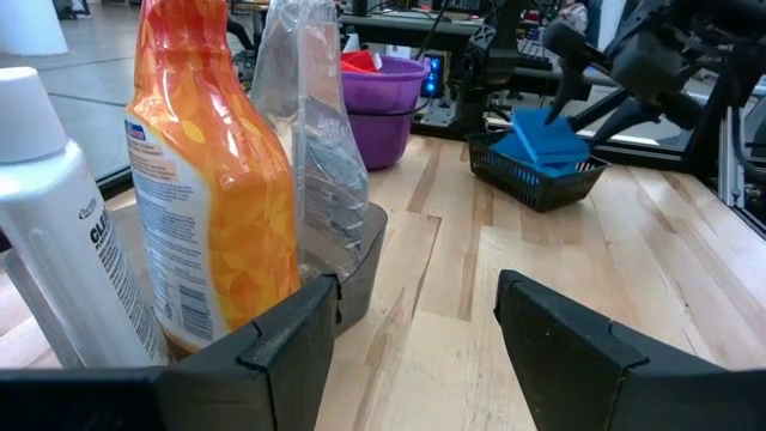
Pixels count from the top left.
### How far is the black basket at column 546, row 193 in front of your fingers, counting only the direction they point (centimetres)?
33.2

### Please estimate the fingertips' distance from the blue sponge at column 554, row 145. Measure in centimetres.
42.9

### Looking at the gripper, is the black basket off to its left or its right?
right

